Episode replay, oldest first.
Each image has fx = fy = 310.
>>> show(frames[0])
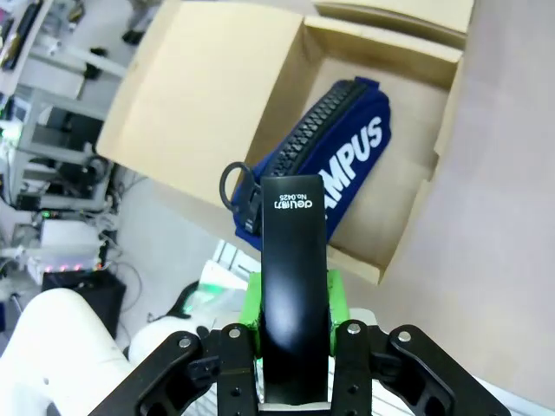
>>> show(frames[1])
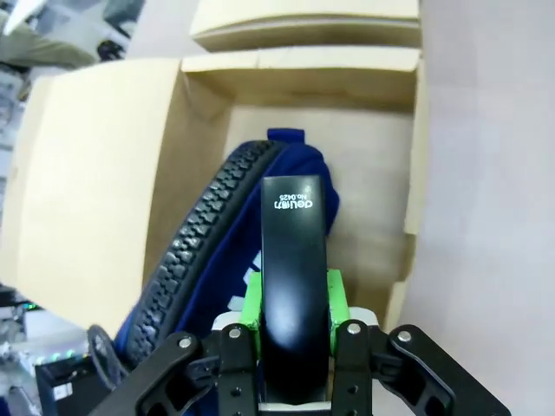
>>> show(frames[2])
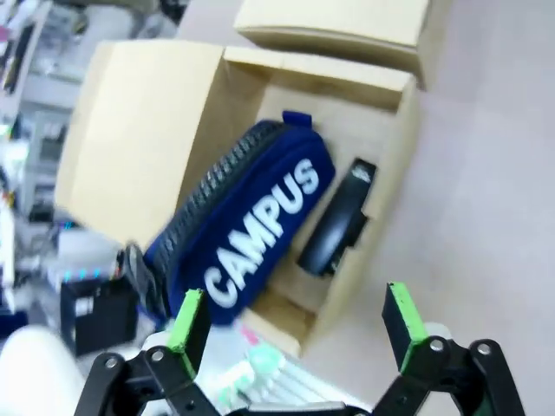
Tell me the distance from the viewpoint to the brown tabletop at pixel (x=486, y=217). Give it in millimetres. Around 243 mm.
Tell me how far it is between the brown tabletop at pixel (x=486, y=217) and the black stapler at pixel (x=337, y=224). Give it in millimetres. Straight line: 138 mm.
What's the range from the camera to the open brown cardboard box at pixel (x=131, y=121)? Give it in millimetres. Around 316 mm.
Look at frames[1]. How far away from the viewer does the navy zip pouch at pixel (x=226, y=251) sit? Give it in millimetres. Close to 161 mm.
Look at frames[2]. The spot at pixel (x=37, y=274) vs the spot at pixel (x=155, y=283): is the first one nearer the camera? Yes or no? no
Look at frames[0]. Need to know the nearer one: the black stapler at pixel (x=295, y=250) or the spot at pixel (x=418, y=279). The black stapler at pixel (x=295, y=250) sits closer.
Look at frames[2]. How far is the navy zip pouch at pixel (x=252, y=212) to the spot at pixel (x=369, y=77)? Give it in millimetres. Approximately 141 mm.
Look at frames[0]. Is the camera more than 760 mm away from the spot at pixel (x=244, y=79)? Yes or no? no
